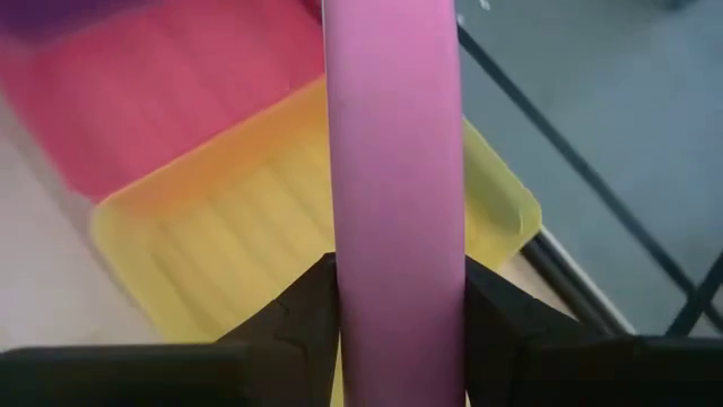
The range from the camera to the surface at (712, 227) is 152 cm.
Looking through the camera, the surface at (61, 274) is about 25 cm away.
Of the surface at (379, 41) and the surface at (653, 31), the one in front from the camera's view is the surface at (379, 41).
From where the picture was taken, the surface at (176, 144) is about 30 cm away.
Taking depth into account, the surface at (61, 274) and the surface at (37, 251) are 2 cm apart.
